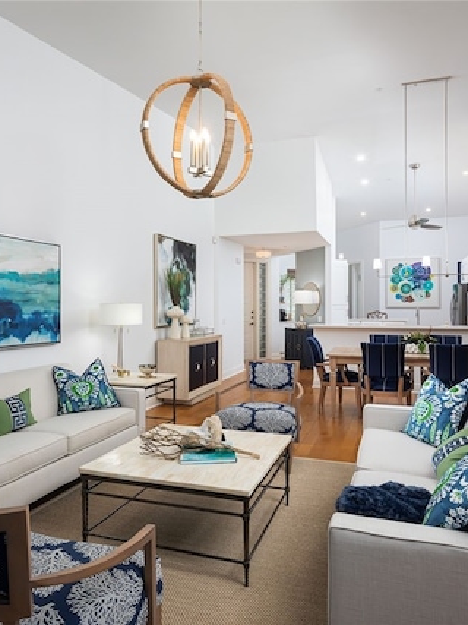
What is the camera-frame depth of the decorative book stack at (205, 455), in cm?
251.8
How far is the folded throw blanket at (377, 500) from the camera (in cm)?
187.4
